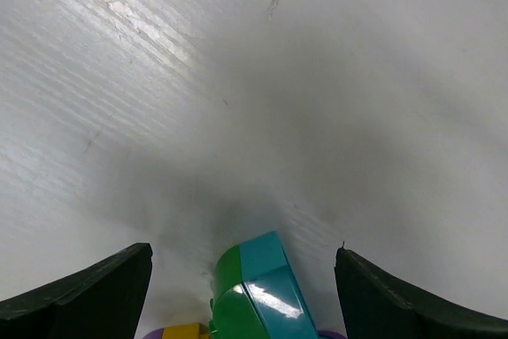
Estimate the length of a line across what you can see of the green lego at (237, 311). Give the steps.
Actual size ≈ 1.9 cm
Opposite edges: (211, 321), (252, 306)
Size in the image = √((252 - 211)² + (321 - 306)²) = 44 px
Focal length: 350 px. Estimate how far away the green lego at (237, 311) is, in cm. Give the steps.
Distance = focal length × actual size / size in the image = 350 × 1.9 / 44 = 15.1 cm
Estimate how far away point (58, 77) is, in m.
0.13
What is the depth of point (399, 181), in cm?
16.0
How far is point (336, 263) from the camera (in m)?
0.14
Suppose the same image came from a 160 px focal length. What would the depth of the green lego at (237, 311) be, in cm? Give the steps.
Distance = focal length × actual size / size in the image = 160 × 1.9 / 44 = 6.9 cm
